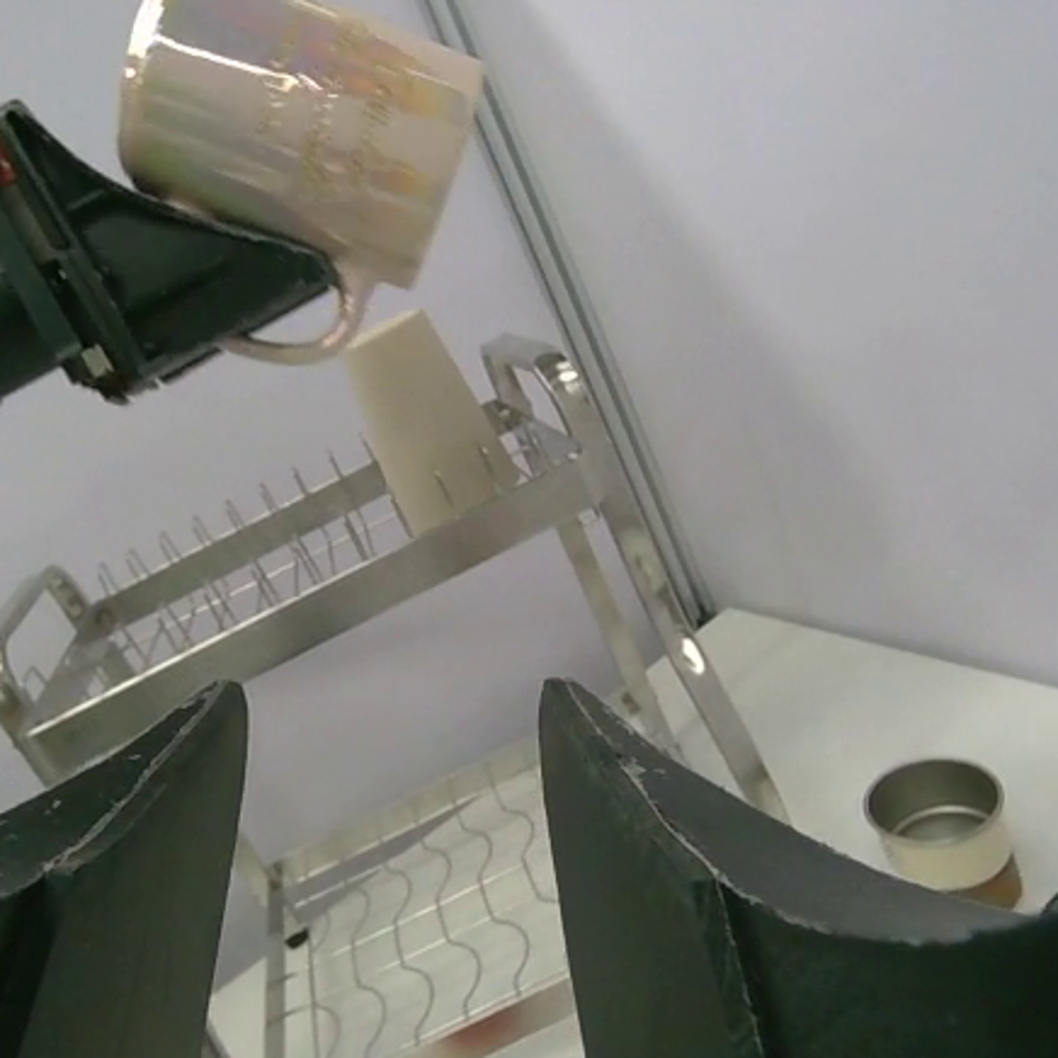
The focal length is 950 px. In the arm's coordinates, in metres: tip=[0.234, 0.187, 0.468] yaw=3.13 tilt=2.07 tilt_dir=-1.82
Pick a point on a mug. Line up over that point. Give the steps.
Mug: pixel (282, 112)
Spot straight below the gripper: below the image
Gap right in the image ~ 0.009 m
Gap up in the image ~ 0.214 m
Image right, in the arm's axes = (cos(yaw), sin(yaw)) = (cos(3.13), sin(3.13)) = (-1.000, 0.012)
Image up, in the arm's axes = (-sin(yaw), cos(yaw)) = (-0.012, -1.000)
Move = gap right * image right + gap up * image up = 0.009 * (-1.000, 0.012) + 0.214 * (-0.012, -1.000) = (-0.012, -0.214) m
Target = tip + move = (0.234, 0.187) + (-0.012, -0.214) = (0.222, -0.027) m
Distance to move = sqrt((-0.012)**2 + (-0.214)**2) = 0.214 m
Already lined up (within 0.02 m)? 0.214 >= 0.02, so no
